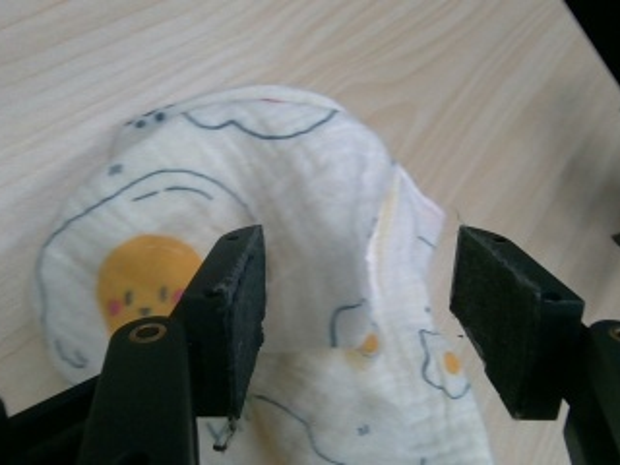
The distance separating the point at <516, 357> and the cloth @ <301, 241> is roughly sixty-three millimetres.
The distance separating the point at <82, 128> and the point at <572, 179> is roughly two hundred eighty-nine millimetres.
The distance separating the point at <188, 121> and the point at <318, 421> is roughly ninety-four millimetres.
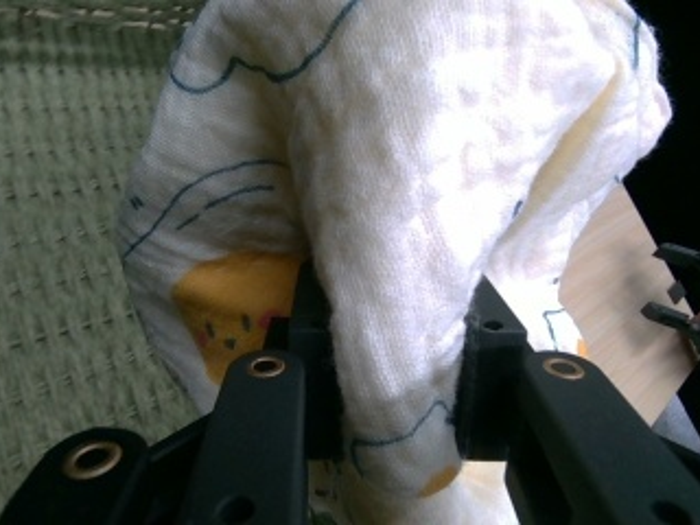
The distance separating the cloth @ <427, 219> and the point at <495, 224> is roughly fourteen millimetres.
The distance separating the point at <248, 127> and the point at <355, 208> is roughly twenty-nine millimetres.
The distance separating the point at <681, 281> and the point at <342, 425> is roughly seven hundred twenty-seven millimetres.
